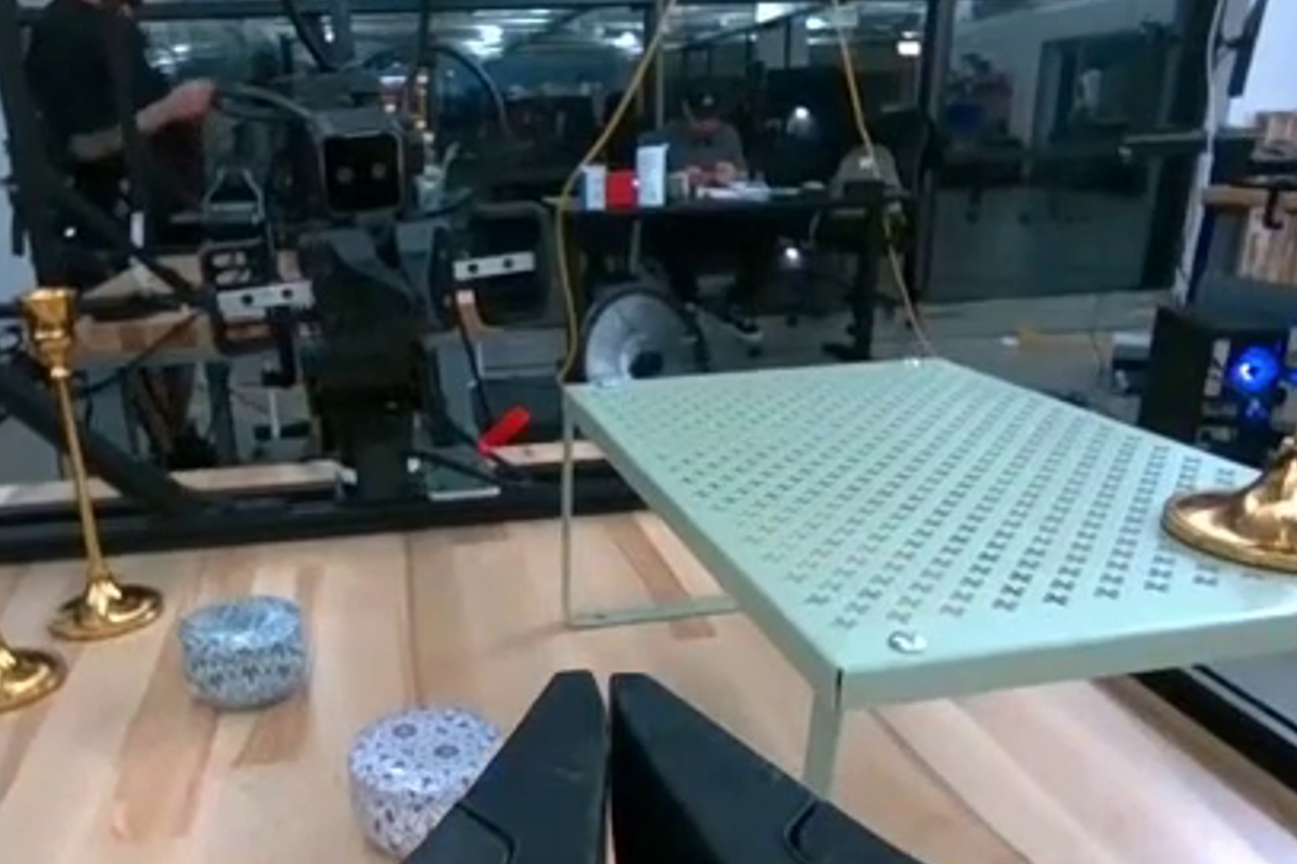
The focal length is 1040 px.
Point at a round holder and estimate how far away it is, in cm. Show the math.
Position in the image: (419, 760)
Edges: (360, 822), (460, 711)
Span in pixels = √((460 - 360)² + (822 - 711)²) = 149 px
Actual span ≈ 5.9 cm
Depth = focal length · actual span / span in pixels = 1040 · 5.9 / 149 = 41.2 cm
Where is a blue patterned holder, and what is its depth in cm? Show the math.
Position in the image: (243, 636)
Edges: (187, 663), (303, 643)
Span in pixels = √((303 - 187)² + (663 - 643)²) = 118 px
Actual span ≈ 5.7 cm
Depth = focal length · actual span / span in pixels = 1040 · 5.7 / 118 = 50.2 cm
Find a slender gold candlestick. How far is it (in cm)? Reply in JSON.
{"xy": [7, 674], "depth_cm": 54.4}
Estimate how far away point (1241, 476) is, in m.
0.38
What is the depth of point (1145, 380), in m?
3.46
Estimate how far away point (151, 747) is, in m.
0.49
